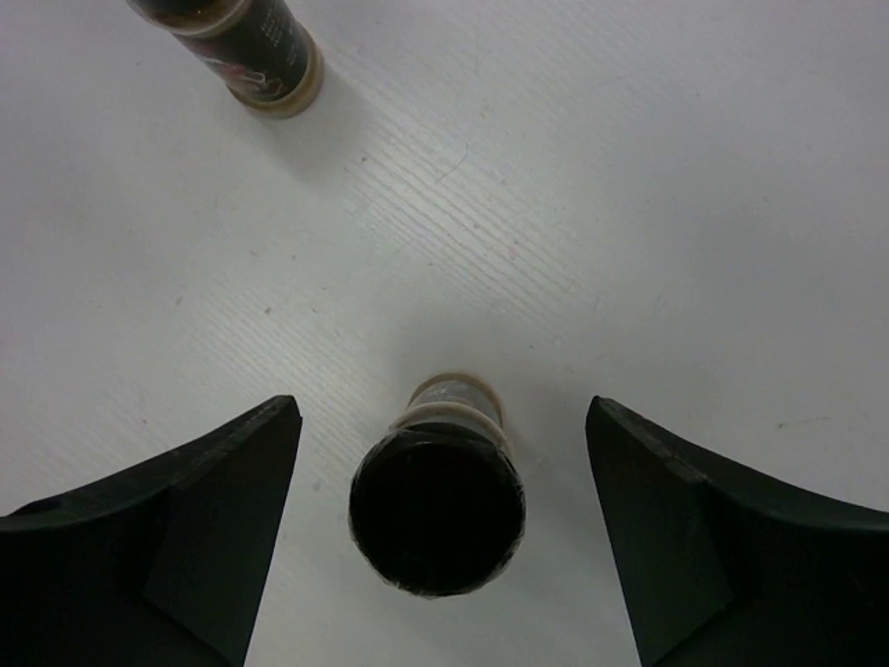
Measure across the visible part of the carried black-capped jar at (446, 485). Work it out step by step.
Actual size: about 3.8 cm
Endpoints: (348, 511), (513, 468)
Size in the image = sqrt((513 - 348)^2 + (511 - 468)^2) = 171 px
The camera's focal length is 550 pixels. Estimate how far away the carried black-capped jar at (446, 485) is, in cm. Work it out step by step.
Distance = focal length * actual size / size in the image = 550 * 3.8 / 171 = 12.2 cm
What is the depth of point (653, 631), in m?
0.102
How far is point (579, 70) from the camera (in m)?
0.217
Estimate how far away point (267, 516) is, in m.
0.126
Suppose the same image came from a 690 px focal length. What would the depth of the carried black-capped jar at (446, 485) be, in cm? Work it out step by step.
Distance = focal length * actual size / size in the image = 690 * 3.8 / 171 = 15.3 cm
